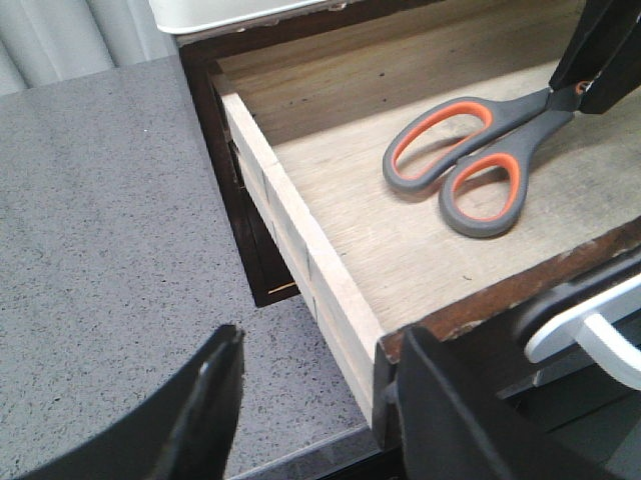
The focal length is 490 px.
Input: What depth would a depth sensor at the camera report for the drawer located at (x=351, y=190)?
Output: Roughly 28 centimetres
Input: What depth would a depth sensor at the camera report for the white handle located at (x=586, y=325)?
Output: Roughly 17 centimetres
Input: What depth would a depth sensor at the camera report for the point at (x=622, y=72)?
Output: Roughly 26 centimetres
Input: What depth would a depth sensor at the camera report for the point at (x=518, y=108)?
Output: Roughly 28 centimetres
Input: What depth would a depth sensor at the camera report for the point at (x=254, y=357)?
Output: Roughly 35 centimetres
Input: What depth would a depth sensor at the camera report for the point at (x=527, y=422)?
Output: Roughly 8 centimetres
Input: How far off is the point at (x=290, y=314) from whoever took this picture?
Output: Roughly 37 centimetres
